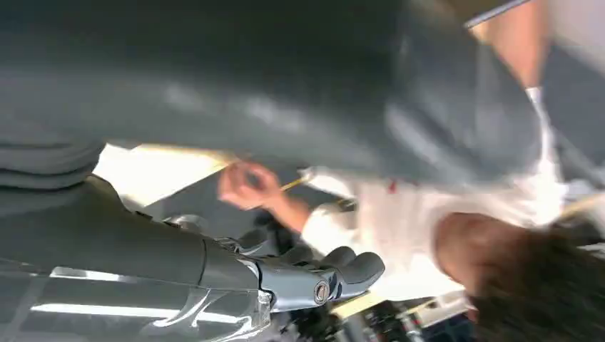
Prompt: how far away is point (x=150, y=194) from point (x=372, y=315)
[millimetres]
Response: 3925 mm

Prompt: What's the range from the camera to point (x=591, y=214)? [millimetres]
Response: 2288 mm

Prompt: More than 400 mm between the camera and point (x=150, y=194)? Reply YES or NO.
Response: YES

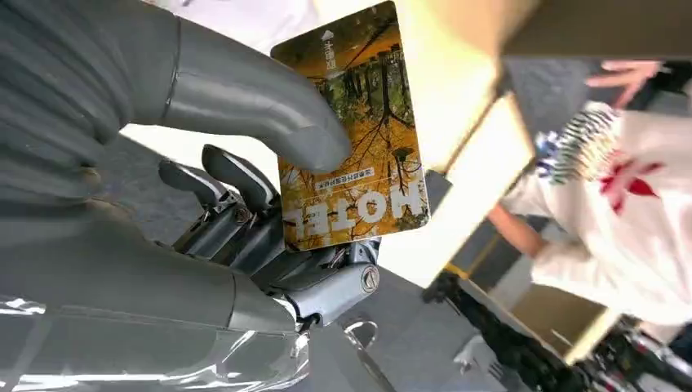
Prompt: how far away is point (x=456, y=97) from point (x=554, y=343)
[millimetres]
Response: 2150 mm

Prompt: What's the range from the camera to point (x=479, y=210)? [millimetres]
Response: 591 mm

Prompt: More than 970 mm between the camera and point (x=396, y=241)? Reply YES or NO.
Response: NO

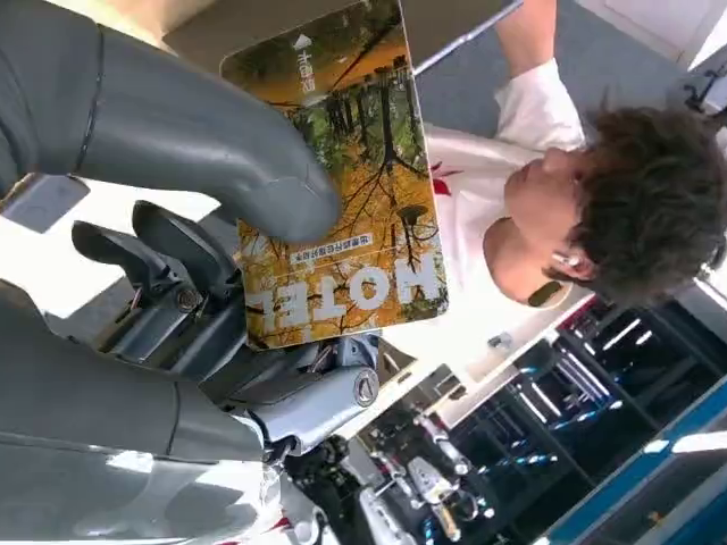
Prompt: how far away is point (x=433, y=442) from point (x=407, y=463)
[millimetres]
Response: 285 mm

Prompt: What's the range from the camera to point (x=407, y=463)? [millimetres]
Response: 3999 mm

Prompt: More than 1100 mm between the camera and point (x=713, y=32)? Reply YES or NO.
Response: NO

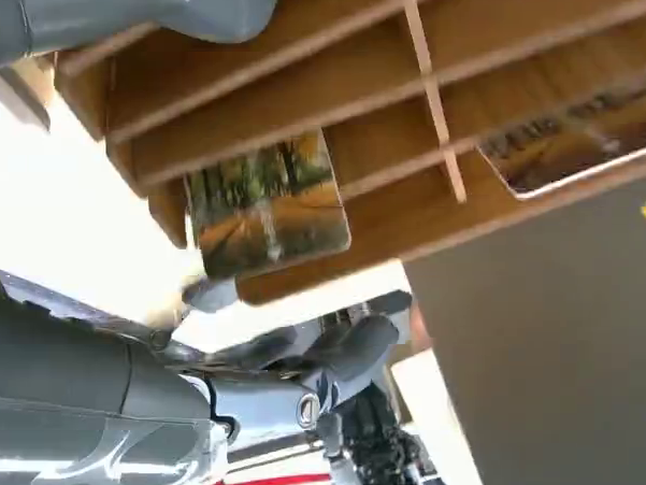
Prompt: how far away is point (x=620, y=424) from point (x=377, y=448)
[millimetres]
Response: 1792 mm

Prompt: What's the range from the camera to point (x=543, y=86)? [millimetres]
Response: 154 mm

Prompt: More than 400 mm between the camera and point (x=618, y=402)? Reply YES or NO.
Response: NO

